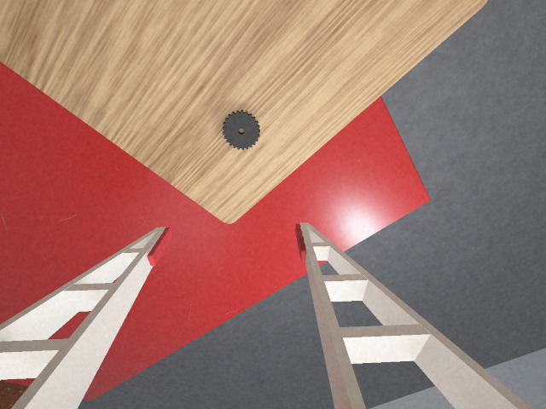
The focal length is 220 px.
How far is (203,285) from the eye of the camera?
1.492 ft

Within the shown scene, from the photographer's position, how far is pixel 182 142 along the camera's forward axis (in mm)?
300

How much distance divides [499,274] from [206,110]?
2680 millimetres

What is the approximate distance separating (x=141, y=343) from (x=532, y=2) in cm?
188.5

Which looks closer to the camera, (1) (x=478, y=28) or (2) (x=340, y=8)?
(2) (x=340, y=8)

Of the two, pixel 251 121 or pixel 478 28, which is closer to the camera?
pixel 251 121

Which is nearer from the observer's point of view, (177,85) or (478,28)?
(177,85)

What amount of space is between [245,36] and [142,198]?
0.874 feet

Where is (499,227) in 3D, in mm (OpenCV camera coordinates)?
(1636, 163, 1573)

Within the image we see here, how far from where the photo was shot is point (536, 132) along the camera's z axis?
1.21m

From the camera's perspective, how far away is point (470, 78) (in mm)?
1042

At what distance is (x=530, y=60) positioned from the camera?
1021mm

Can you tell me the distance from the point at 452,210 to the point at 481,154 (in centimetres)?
38.1

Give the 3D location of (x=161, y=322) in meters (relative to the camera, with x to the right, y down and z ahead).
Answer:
(-0.260, 0.276, 0.509)

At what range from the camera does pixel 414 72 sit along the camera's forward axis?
3.312 feet

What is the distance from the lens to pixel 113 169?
313 millimetres

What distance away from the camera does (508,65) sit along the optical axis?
1023 mm
